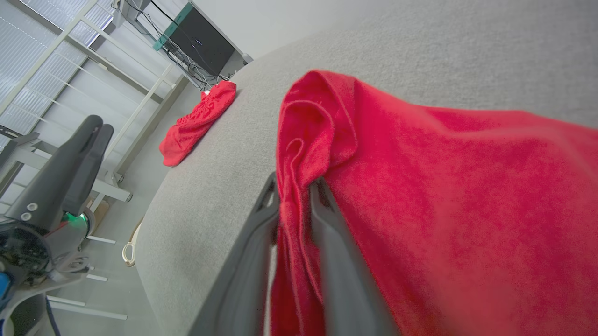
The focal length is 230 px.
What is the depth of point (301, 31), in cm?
75.2
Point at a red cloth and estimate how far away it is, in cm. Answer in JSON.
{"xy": [192, 126], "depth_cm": 41.8}
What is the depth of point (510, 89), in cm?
13.9
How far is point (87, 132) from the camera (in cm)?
17.9
